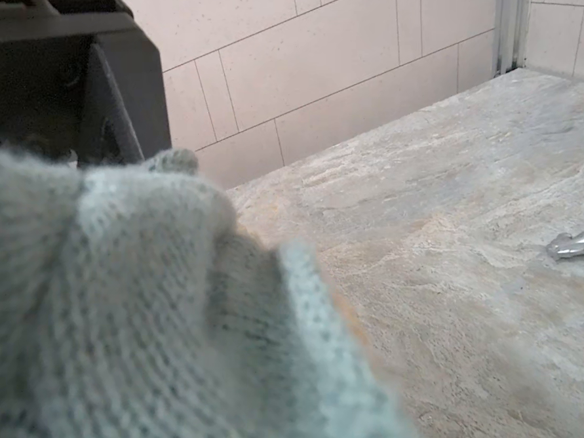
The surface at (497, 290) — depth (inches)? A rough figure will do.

17 inches

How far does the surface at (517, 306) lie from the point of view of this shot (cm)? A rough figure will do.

41 centimetres

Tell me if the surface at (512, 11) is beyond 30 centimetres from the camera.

yes

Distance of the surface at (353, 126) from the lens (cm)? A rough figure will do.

78 centimetres

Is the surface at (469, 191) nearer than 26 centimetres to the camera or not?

no

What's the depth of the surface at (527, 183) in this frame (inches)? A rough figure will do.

21 inches

